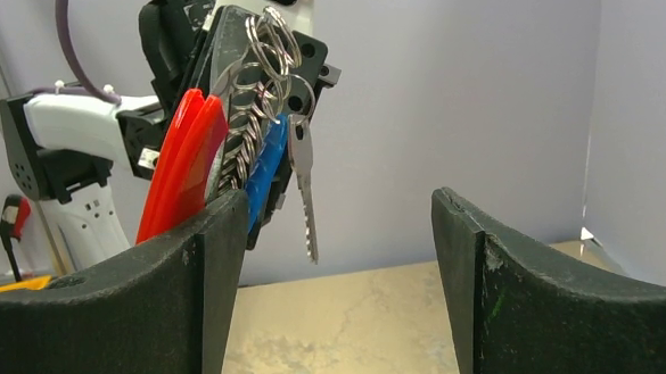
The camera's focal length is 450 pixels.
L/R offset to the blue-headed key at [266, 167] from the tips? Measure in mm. Something like 31 mm to the left.
